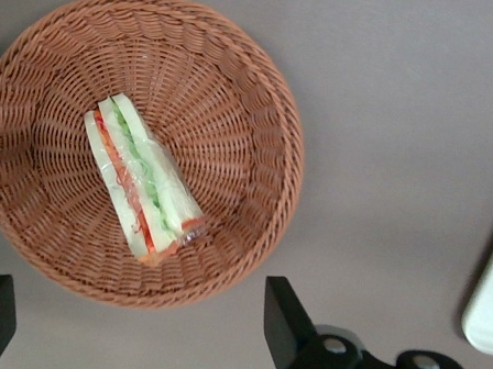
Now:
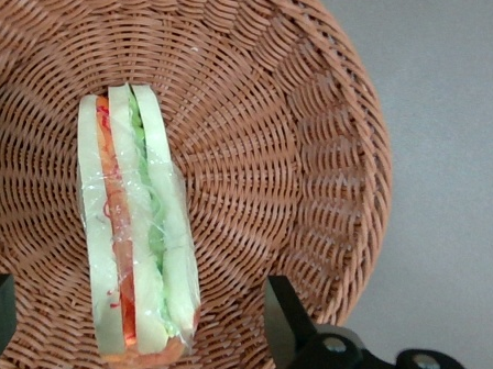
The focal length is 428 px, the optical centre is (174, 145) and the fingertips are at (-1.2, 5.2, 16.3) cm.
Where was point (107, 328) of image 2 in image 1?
[136, 245]
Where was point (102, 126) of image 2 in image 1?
[101, 130]
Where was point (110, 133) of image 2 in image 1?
[107, 133]
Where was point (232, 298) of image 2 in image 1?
[230, 210]
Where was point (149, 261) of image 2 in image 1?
[149, 201]
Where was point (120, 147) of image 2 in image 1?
[116, 140]
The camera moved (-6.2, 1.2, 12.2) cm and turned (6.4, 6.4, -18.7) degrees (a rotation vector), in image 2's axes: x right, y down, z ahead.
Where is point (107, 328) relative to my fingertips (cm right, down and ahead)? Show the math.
Match in image 1: (136, 245)
Lens distortion: small
With the camera's turn undone = (136, 245) rotated by (-6.4, -6.4, 18.7) degrees = (46, 272)
Shift in x = 46 - 107 = -61 px
Pixels from centre = 46 - 174 = -128 px
Depth = (focal length * move right - pixels from centre * move ahead) / shift = (428 * (-6.2) - (-128) * 12.2) / (-61) = (-2653.6 - (-1561.6)) / (-61) = -1092 / (-61) = 17.9 cm
Right of the camera = (x - centre x) * depth / focal length = (107 - 174) * 17.9 / 428 = -2.8 cm
Down from the camera = (y - centre y) * depth / focal length = (328 - 145) * 17.9 / 428 = 7.7 cm
From the fingertips = (right, down, depth) - fingertips = (-2.8, 7.7, 17.9) - (-1.2, 5.2, 16.3) = (-1.6, 2.5, 1.6) cm
Would closing now pinch that exact spot? no
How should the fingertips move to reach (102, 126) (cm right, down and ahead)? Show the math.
Match in image 1: (101, 130)
Lens distortion: small
With the camera's turn undone = (101, 130) rotated by (-6.4, -6.4, 18.7) degrees = (53, 146)
Shift in x = 53 - 102 = -49 px
Pixels from centre = 53 - 174 = -121 px
Depth = (focal length * move right - pixels from centre * move ahead) / shift = (428 * (-6.2) - (-121) * 12.2) / (-49) = (-2653.6 - (-1476.2)) / (-49) = -1177.4 / (-49) = 24.0 cm
Right of the camera = (x - centre x) * depth / focal length = (102 - 174) * 24.0 / 428 = -4.0 cm
Down from the camera = (y - centre y) * depth / focal length = (126 - 145) * 24.0 / 428 = -1.1 cm
From the fingertips = (right, down, depth) - fingertips = (-4.0, -1.1, 24.0) - (-1.2, 5.2, 16.3) = (-2.8, -6.3, 7.7) cm
Would closing now pinch that exact spot? no
